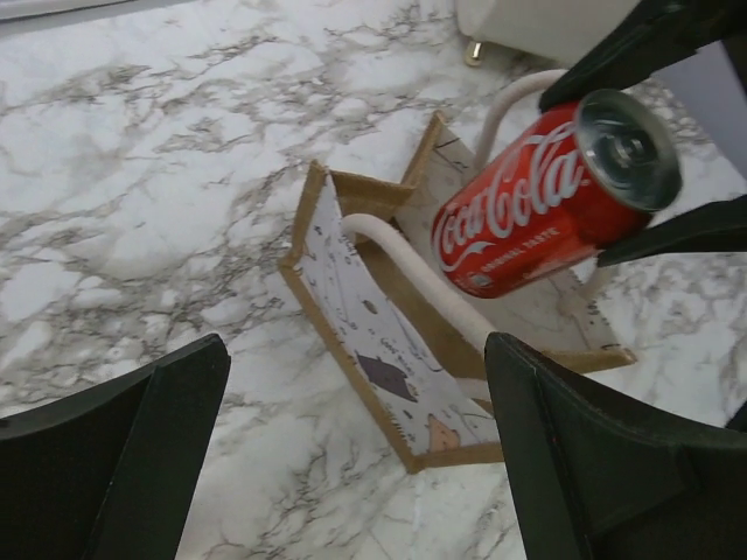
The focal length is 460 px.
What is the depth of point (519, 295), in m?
0.37
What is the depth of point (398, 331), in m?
0.28
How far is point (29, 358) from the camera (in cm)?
33.9
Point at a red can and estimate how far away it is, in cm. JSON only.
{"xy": [585, 180], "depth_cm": 16.7}
